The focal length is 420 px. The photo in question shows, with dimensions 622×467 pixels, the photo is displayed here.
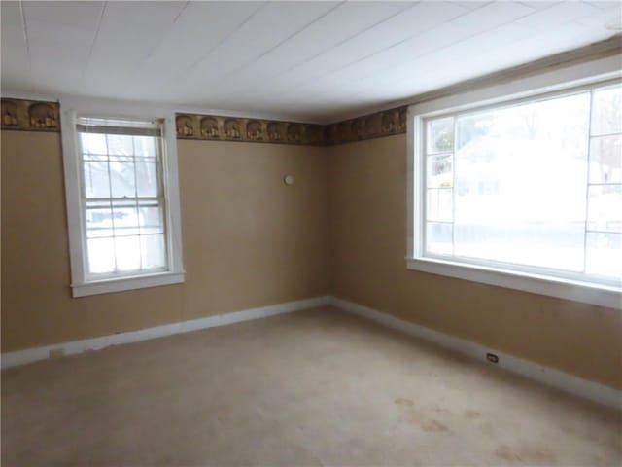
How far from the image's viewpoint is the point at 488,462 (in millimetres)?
2133

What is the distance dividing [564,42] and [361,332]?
2846mm

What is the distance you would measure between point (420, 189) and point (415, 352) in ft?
4.79

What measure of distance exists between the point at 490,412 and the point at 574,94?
213cm

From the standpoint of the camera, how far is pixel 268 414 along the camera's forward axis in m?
2.64

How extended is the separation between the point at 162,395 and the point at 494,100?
128 inches

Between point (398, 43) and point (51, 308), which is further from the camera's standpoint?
point (51, 308)

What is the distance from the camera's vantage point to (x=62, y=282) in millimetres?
3645

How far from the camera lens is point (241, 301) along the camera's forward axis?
4.54m

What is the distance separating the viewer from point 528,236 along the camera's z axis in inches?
123

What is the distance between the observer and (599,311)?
2.66 metres

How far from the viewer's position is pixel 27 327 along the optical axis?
3529 millimetres

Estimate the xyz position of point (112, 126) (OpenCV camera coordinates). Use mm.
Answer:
(-1813, -971, 3838)

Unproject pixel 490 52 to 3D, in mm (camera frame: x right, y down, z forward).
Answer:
(1097, -1109, 2574)

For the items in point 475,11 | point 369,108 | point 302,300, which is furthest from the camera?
point 302,300

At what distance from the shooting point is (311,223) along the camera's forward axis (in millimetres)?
4965

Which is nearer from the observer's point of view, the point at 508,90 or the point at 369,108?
the point at 508,90

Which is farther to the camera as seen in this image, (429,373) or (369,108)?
(369,108)

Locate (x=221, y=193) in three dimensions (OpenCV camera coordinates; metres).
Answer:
(-0.93, -0.42, 4.33)

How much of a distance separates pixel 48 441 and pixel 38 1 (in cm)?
227

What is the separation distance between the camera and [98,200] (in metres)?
3.81

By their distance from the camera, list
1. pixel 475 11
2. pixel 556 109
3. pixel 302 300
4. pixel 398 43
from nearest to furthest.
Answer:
pixel 475 11 < pixel 398 43 < pixel 556 109 < pixel 302 300

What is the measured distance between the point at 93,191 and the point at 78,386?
1.68 metres
